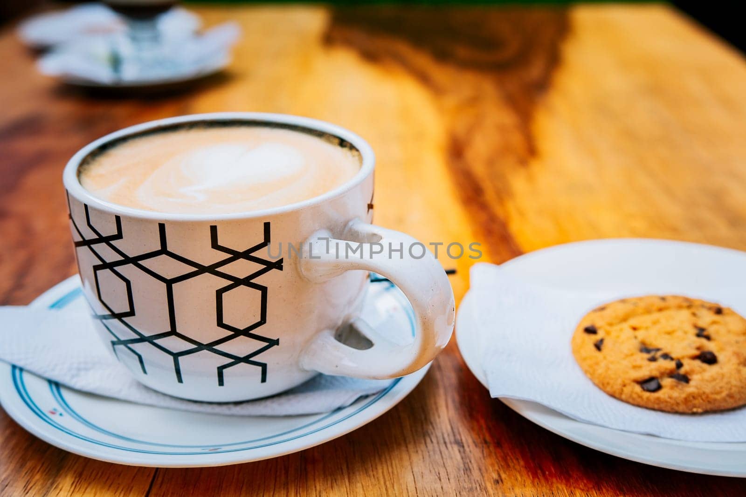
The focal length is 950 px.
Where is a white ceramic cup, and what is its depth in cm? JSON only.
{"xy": [245, 282], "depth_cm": 27.3}
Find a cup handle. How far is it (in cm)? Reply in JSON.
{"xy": [403, 275], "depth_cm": 26.3}
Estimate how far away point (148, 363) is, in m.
0.291
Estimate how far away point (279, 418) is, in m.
0.297
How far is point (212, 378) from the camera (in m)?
0.290
